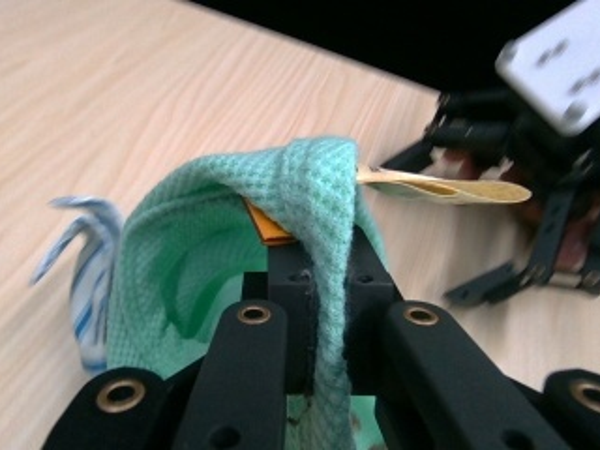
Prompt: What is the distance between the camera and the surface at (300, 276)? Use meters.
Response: About 0.084 meters.

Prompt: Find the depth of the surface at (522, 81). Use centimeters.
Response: Close to 19.0 centimeters.

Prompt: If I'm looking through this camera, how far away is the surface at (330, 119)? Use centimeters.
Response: Depth: 33.4 centimeters.

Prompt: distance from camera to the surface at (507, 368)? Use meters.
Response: 0.226 meters.

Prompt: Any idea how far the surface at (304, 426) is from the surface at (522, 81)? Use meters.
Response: 0.180 meters or so.

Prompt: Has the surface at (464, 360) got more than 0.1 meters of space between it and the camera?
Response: No.

